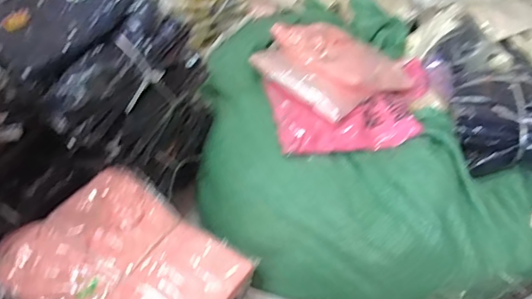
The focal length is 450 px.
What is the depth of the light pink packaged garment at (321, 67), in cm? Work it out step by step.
Edge pixels: (249, 58), (413, 83)
True size ≈ 33.6 cm
Size in pixels = √((413 - 249)² + (83 - 58)²) = 166 px
Depth = focal length · true size / size in pixels = 450 · 33.6 / 166 = 91.1 cm
